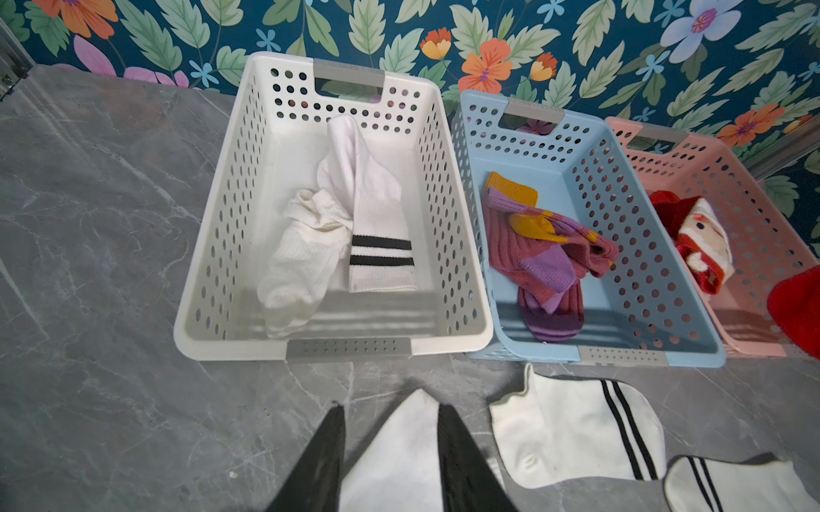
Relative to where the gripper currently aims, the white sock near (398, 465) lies 0.002 meters right and 0.147 meters down.
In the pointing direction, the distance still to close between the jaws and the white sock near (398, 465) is 0.067 meters.
